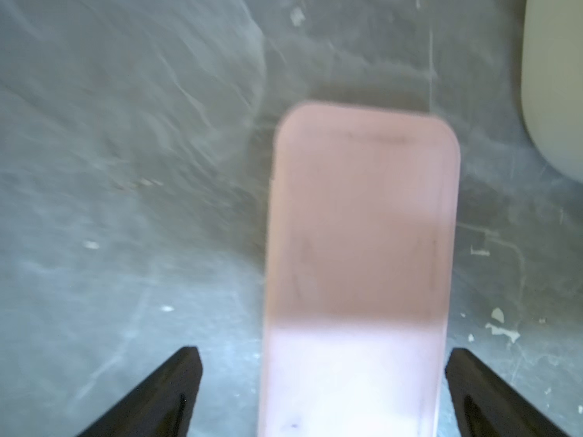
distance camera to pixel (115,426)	6.7 cm.
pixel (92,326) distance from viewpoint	15.5 cm.
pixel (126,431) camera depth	6.8 cm.
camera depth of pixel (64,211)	15.1 cm.
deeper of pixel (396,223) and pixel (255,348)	Pixel (255,348).
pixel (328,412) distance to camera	12.6 cm.
